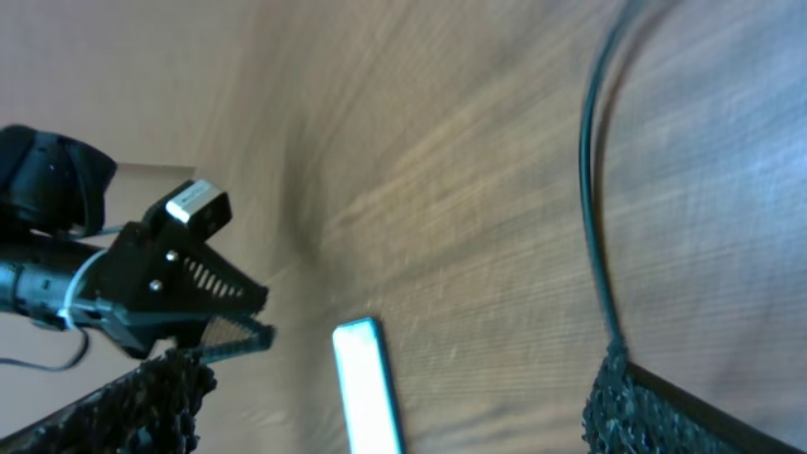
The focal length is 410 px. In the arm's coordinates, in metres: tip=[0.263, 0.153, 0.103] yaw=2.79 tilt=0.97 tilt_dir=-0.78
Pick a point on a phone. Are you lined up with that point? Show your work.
Phone: pixel (362, 366)
Spot straight below the gripper: (633, 299)
Error right in the picture ≈ -0.204 m
Error up in the picture ≈ -0.097 m
Picture right, in the arm's axes = (cos(yaw), sin(yaw)) = (cos(2.79), sin(2.79)) = (-0.939, 0.344)
Picture up, in the arm's axes = (-sin(yaw), cos(yaw)) = (-0.344, -0.939)
Move = error right × picture right + error up × picture up = -0.204 × (-0.939, 0.344) + (-0.097) × (-0.344, -0.939) = (0.225, 0.021) m
Goal = tip + move = (0.263, 0.153) + (0.225, 0.021) = (0.488, 0.174) m
Length of the move = √(0.225² + 0.021²) = 0.226 m
Lined up (within 0.02 m)? 0.226 ≥ 0.02, so no
